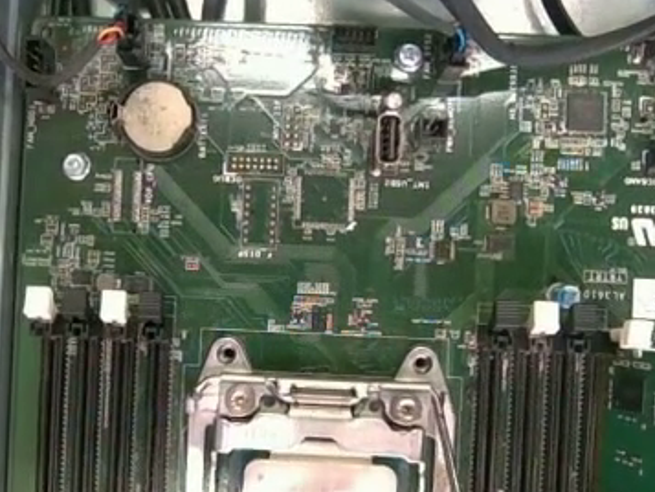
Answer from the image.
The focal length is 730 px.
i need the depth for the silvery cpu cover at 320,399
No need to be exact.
20 centimeters
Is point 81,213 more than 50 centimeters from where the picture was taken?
no
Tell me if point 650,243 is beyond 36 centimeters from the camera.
no
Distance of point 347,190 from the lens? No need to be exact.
21 centimeters
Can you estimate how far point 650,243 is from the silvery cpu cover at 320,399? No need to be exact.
10 centimeters
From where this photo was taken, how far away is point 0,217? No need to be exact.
20 centimeters
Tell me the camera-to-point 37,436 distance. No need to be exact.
20 centimeters
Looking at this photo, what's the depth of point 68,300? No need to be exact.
19 centimeters
